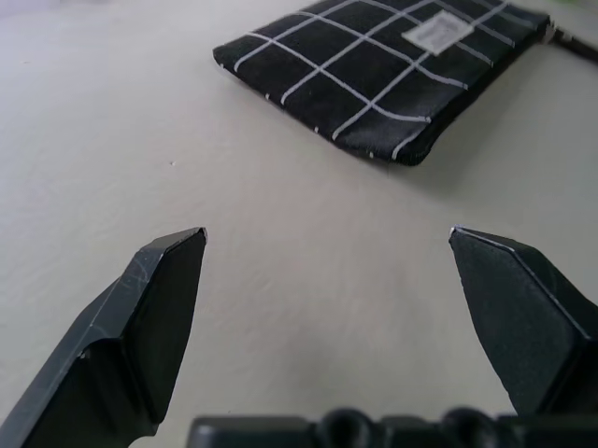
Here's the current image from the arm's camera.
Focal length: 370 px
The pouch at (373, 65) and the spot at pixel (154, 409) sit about 21 centimeters from each other.
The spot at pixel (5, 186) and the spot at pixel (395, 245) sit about 17 centimeters from each other.
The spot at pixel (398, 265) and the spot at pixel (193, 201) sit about 10 centimeters from each other.
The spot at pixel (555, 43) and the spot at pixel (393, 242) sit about 27 centimeters from each other.
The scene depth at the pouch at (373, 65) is 22 centimeters.
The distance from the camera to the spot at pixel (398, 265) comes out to 16 centimeters.
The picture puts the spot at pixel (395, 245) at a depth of 17 centimeters.
